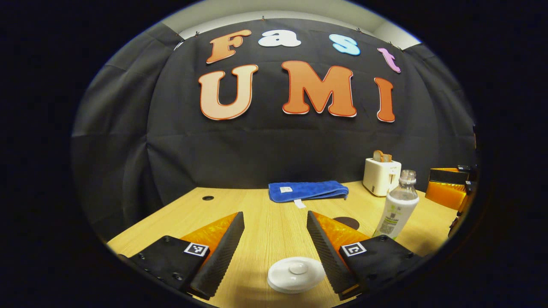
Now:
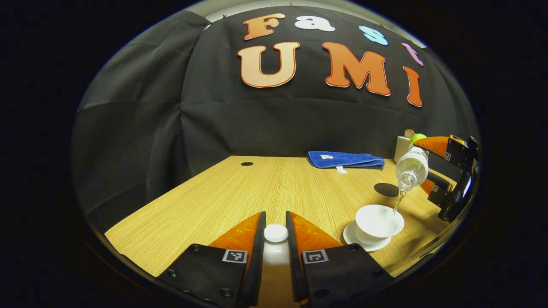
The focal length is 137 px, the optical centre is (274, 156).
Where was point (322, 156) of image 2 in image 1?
[281, 189]
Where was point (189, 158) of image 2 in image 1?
[159, 189]
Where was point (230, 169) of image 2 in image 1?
[191, 203]
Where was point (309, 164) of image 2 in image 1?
[268, 197]
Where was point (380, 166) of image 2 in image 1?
[343, 195]
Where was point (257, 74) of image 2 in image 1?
[214, 104]
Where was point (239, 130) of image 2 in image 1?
[200, 163]
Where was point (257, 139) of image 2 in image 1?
[217, 172]
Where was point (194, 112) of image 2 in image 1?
[160, 144]
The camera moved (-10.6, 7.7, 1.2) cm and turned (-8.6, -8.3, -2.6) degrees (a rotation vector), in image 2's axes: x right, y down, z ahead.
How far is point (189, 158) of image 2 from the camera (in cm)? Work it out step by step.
Same point in image 1: (159, 189)
Lens distortion: too large to triangulate
Depth ≈ 70.0 cm
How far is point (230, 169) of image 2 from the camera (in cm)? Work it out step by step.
Same point in image 1: (191, 203)
Lens distortion: too large to triangulate
Depth ≈ 53.6 cm
